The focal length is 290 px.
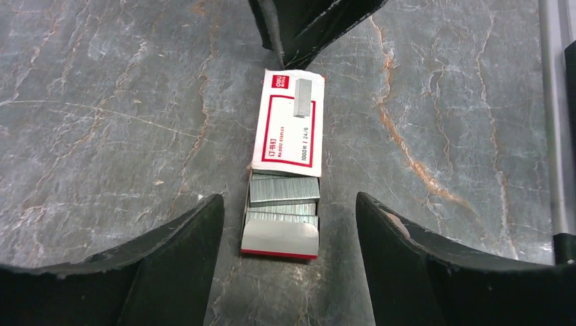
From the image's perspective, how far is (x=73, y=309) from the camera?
0.050m

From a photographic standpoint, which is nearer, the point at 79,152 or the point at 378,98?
the point at 79,152

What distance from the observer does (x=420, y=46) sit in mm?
226

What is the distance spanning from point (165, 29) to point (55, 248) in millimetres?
154

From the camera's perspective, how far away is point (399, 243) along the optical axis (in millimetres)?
90

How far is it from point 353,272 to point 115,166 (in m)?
0.138

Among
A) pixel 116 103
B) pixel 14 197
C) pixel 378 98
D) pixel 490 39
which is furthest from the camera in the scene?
pixel 490 39

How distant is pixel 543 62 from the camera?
0.232 m

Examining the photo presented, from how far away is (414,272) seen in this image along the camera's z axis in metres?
0.080

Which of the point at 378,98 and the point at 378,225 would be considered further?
the point at 378,98

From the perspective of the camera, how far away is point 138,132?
0.170m

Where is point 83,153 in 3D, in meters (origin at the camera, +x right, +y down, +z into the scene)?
(-0.115, -0.006, 0.161)

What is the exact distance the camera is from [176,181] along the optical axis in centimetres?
15.9

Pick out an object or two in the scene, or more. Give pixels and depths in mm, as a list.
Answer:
- box [288,122]: 162 mm

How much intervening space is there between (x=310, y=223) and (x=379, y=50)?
0.148 m

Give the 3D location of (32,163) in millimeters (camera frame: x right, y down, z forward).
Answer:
(-139, 0, 156)

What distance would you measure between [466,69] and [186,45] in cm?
20.6

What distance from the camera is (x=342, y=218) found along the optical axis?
159 millimetres
